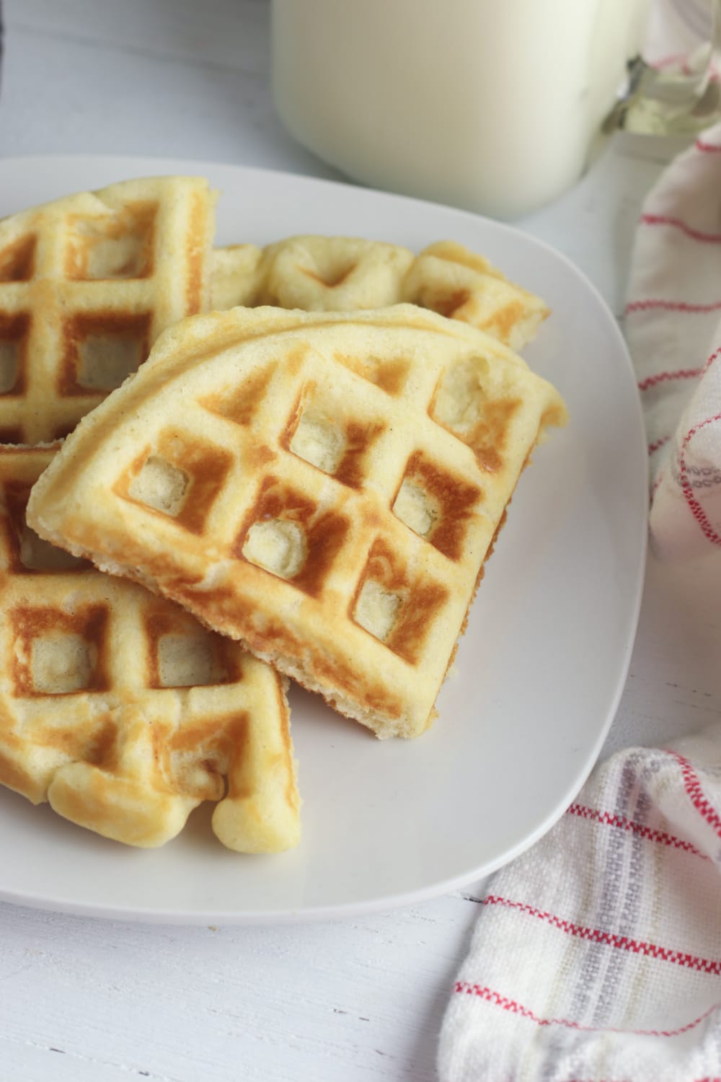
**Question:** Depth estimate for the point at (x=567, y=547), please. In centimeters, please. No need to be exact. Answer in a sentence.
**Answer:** From the viewpoint of this photo, the point at (x=567, y=547) is 44 centimeters away.

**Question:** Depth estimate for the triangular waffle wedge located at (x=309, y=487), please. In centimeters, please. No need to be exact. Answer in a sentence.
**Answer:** From the viewpoint of this photo, the triangular waffle wedge located at (x=309, y=487) is 39 centimeters away.

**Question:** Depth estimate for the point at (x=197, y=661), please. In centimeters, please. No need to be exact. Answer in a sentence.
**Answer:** From the viewpoint of this photo, the point at (x=197, y=661) is 40 centimeters away.

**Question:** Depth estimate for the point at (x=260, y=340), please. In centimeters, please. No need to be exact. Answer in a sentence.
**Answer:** From the viewpoint of this photo, the point at (x=260, y=340) is 40 centimeters away.

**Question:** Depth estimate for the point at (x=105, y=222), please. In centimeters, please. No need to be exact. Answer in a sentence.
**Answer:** From the viewpoint of this photo, the point at (x=105, y=222) is 45 centimeters away.

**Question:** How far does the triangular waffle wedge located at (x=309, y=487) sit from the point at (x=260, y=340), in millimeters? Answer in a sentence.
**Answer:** Taking depth into account, the point at (x=260, y=340) and the triangular waffle wedge located at (x=309, y=487) are 35 millimeters apart.

